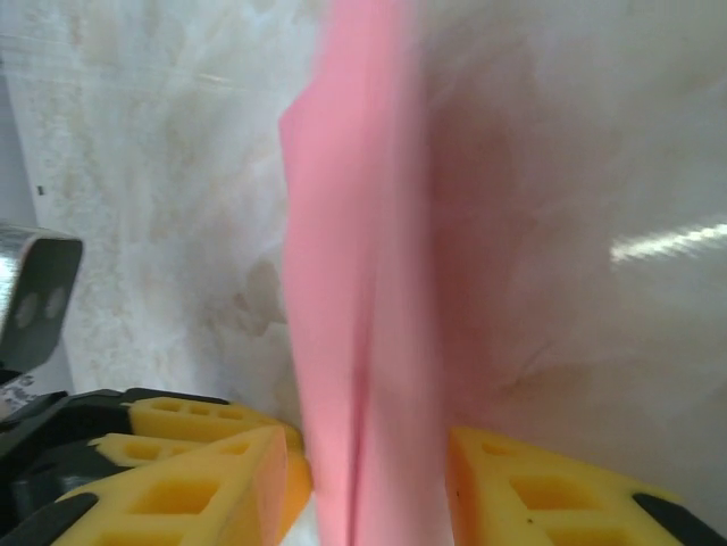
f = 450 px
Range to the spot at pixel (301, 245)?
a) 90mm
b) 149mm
b
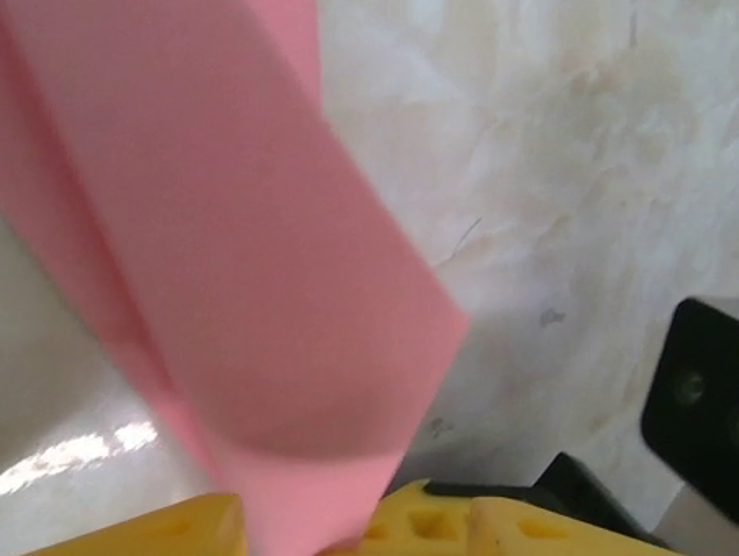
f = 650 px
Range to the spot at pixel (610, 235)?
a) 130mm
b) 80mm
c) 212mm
c
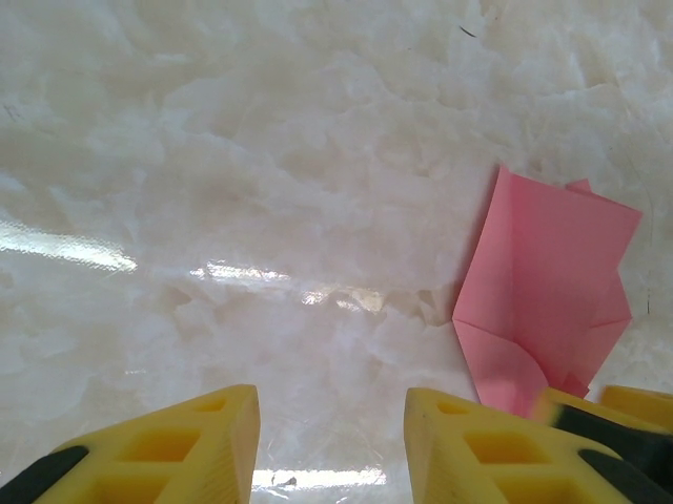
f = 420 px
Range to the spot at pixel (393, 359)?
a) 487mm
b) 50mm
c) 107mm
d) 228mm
d
